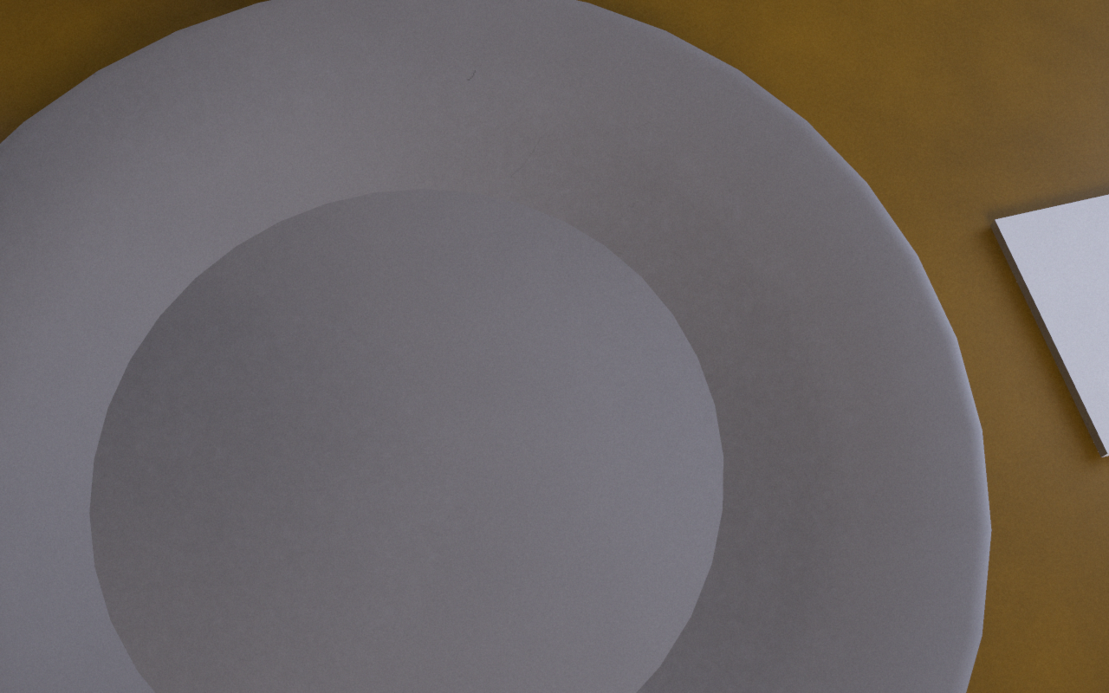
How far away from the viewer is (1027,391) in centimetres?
25.0

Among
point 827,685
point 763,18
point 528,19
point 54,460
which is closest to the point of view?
point 827,685

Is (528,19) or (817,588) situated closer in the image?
(817,588)

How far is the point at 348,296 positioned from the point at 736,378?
3.83 inches

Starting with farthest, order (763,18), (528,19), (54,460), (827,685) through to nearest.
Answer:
(763,18) > (528,19) > (54,460) > (827,685)

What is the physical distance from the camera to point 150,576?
22.6 centimetres

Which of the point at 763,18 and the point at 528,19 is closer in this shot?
the point at 528,19

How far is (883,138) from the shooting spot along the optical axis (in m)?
0.28

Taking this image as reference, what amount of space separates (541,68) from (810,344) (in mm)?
100

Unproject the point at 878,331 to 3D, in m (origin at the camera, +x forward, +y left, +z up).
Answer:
(0.237, -0.075, 0.004)

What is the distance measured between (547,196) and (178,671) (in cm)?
14.1

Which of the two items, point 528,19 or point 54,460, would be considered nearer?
point 54,460

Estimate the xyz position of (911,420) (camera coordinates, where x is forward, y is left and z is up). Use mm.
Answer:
(227, -80, -16)

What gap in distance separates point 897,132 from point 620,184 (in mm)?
81

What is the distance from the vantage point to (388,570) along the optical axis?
0.23 m

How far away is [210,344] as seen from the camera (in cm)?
24.8

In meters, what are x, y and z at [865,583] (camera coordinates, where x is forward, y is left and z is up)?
(0.216, -0.066, -0.050)

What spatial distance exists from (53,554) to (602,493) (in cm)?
12.2

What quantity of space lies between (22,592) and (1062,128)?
0.28 m

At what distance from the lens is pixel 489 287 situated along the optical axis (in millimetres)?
255

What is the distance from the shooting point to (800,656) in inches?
8.39

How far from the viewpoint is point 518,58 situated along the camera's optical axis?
26.8cm

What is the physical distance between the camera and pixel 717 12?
0.30 m
